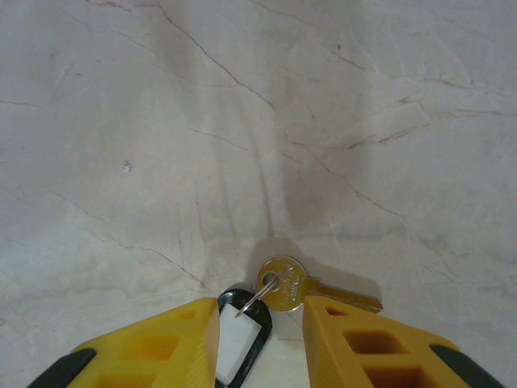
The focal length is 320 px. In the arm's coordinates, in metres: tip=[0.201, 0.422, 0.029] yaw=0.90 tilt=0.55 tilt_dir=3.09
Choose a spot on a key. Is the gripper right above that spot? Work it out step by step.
Key: at (284, 288)
Where the gripper would land: (272, 300)
Gap right in the picture ≈ 0.004 m
Gap up in the picture ≈ 0.005 m
Picture right, in the arm's axes = (cos(yaw), sin(yaw)) = (cos(0.90), sin(0.90)) = (0.622, 0.783)
Picture up, in the arm's axes = (-sin(yaw), cos(yaw)) = (-0.783, 0.622)
Move = gap right × picture right + gap up × picture up = 0.004 × (0.622, 0.783) + 0.005 × (-0.783, 0.622) = (-0.001, 0.006) m
New position = tip + move = (0.201, 0.422) + (-0.001, 0.006) = (0.200, 0.428) m
Distance to move = √((-0.001)² + 0.006²) = 0.006 m
Lined up (within 0.02 m)? 0.006 < 0.02, so yes
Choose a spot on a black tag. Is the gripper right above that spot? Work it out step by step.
Black tag: at (236, 338)
Where the gripper would land: (272, 300)
Gap right in the picture ≈ -0.014 m
Gap up in the picture ≈ -0.016 m
Picture right, in the arm's axes = (cos(yaw), sin(yaw)) = (cos(0.90), sin(0.90)) = (0.622, 0.783)
Picture up, in the arm's axes = (-sin(yaw), cos(yaw)) = (-0.783, 0.622)
Move = gap right × picture right + gap up × picture up = -0.014 × (0.622, 0.783) + (-0.016) × (-0.783, 0.622) = (0.004, -0.021) m
New position = tip + move = (0.201, 0.422) + (0.004, -0.021) = (0.205, 0.401) m
Distance to move = √(0.004² + (-0.021)²) = 0.021 m
Lined up (within 0.02 m)? 0.021 ≥ 0.02, so no
